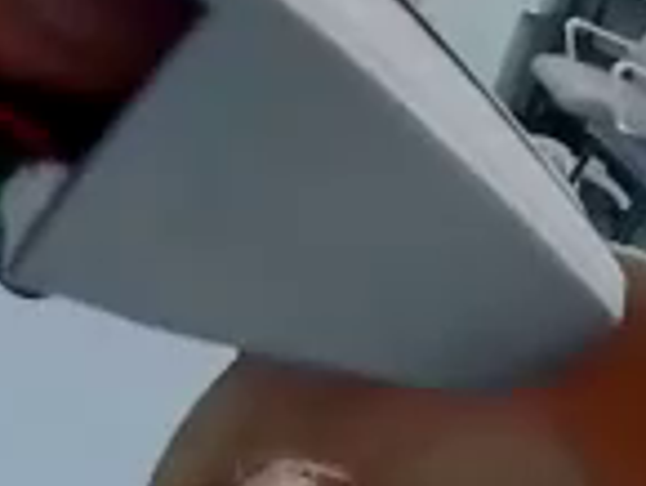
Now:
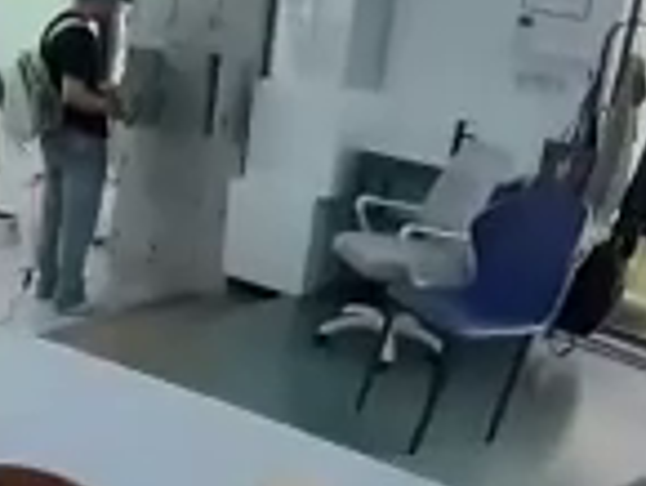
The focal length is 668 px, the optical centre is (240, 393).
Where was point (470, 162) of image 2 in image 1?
out of view
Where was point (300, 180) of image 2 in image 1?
out of view
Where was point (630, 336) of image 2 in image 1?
out of view
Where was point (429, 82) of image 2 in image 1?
out of view
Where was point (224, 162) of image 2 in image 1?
out of view
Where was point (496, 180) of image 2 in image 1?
out of view
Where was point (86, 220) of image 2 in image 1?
out of view
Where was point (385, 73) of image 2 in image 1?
out of view
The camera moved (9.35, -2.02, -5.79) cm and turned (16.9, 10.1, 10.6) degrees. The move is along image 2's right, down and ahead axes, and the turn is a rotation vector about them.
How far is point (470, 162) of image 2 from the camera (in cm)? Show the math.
Match in image 1: out of view, so can't triangulate
Depth: about 264.7 cm
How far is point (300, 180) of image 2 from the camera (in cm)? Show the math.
Match in image 1: out of view, so can't triangulate
Depth: about 317.6 cm
